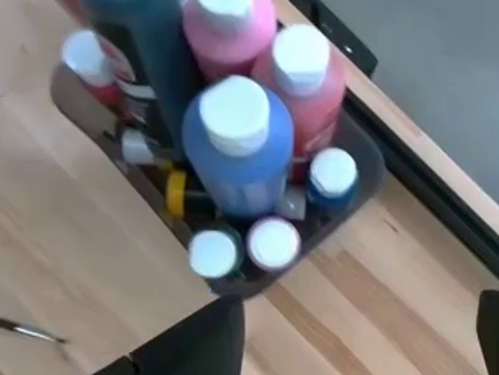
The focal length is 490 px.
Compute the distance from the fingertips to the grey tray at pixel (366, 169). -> 210 mm
